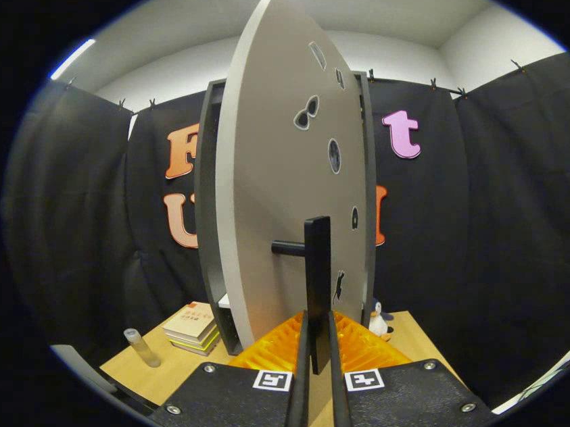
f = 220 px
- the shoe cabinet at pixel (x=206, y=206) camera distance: 0.49 m
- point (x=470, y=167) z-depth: 0.80 m
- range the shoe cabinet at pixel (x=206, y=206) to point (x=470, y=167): 1.16 m
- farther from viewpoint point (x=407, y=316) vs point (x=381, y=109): point (x=381, y=109)
